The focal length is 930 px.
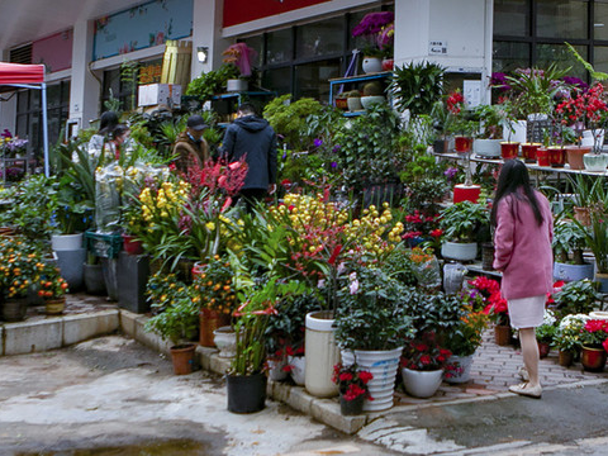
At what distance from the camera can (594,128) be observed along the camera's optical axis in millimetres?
10486

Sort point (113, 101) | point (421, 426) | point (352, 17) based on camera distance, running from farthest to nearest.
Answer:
1. point (113, 101)
2. point (352, 17)
3. point (421, 426)

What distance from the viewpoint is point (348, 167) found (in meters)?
11.6

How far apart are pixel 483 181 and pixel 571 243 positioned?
8.36 ft

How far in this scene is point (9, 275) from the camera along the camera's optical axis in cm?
905

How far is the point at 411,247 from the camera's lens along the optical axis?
10.2 m

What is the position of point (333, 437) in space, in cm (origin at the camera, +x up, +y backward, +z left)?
(-135, -604, -20)

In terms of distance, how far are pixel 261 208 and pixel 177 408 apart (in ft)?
7.02

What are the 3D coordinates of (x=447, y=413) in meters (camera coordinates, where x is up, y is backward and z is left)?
(-1.26, -6.25, -0.97)

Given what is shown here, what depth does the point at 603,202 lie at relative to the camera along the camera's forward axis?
8889 millimetres

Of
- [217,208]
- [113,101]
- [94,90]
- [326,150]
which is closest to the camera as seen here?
[217,208]

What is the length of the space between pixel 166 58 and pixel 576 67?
8.26m

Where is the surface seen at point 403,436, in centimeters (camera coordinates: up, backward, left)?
(-131, -584, -63)

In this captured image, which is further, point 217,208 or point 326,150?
point 326,150

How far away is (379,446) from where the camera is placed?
5.76 m

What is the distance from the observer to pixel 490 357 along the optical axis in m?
7.89

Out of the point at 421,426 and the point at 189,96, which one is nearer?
the point at 421,426

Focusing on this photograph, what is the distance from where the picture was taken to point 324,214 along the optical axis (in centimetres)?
744

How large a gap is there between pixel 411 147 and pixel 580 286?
4.01 meters

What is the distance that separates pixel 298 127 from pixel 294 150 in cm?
36

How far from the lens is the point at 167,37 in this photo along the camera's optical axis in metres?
19.5

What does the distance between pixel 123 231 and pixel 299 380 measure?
12.1 ft

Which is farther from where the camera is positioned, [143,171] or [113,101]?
[113,101]
